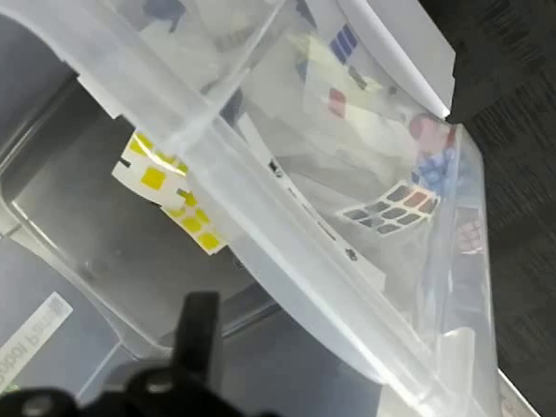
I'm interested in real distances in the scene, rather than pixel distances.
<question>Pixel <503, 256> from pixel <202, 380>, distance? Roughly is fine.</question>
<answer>1.6 m</answer>
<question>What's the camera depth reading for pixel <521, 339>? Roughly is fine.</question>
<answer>1.7 m</answer>
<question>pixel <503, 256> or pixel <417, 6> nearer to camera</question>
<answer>Pixel <417, 6></answer>
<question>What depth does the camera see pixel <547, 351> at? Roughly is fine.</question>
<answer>1.7 m</answer>
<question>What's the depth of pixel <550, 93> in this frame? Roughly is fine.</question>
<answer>1.4 m</answer>
